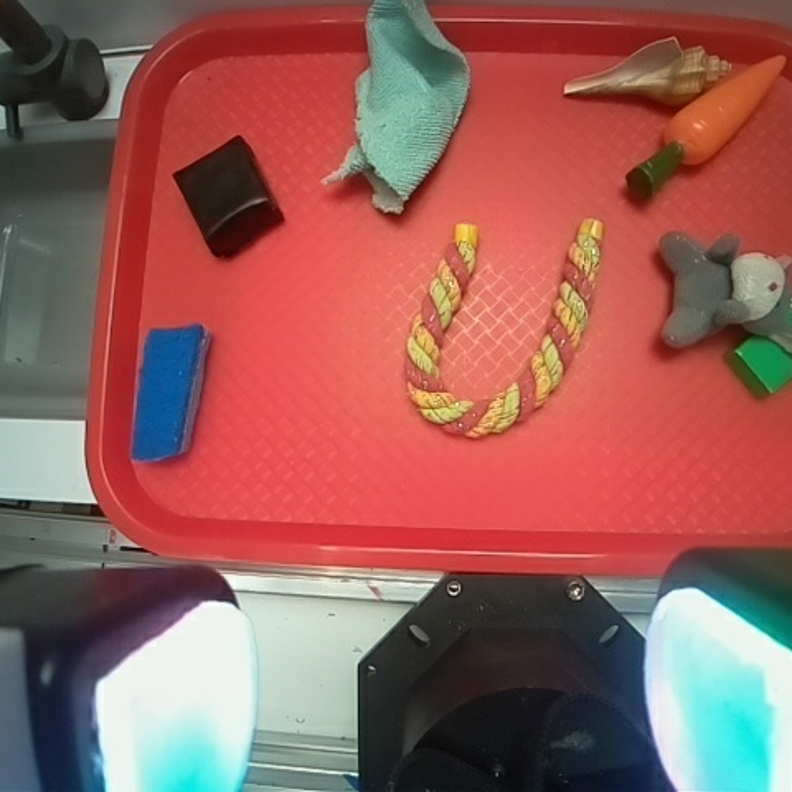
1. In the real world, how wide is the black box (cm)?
4.0
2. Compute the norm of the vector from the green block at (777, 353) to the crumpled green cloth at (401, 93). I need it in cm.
23.3
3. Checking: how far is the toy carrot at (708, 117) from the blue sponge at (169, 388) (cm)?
30.6
